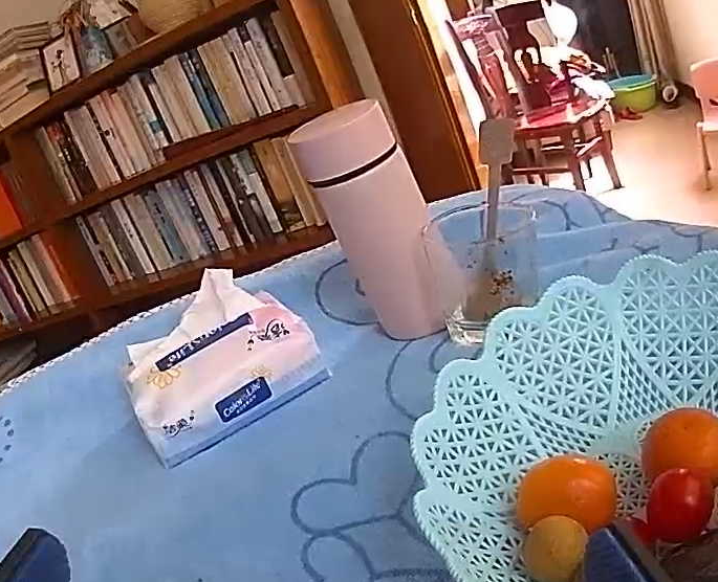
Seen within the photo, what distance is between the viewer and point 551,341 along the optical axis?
12.29 inches

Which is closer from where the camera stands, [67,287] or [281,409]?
[281,409]

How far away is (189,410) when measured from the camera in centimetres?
38.9

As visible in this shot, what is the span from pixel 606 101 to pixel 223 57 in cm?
233.1

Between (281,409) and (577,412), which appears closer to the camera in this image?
(577,412)

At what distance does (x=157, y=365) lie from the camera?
16.29 inches

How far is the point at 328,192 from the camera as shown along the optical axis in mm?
404

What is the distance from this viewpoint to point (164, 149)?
4.567 feet

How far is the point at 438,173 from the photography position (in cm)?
146.6

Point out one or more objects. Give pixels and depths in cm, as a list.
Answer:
- spoon [495, 149]: 42.6 cm
- pale green lattice basket [678, 350]: 29.6 cm
- pink flask [368, 216]: 40.7 cm
- tissue pack [223, 378]: 40.0 cm

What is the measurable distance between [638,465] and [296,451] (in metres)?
0.19

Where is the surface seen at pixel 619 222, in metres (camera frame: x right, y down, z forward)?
(0.204, -0.056, 0.475)

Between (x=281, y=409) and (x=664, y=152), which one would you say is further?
(x=664, y=152)

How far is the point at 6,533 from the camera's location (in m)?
0.37

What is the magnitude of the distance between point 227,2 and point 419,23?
443 mm

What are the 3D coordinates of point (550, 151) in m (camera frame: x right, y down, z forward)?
(0.894, -0.661, 2.881)

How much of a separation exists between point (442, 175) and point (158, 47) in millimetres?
693

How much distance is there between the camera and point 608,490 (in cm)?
23.0
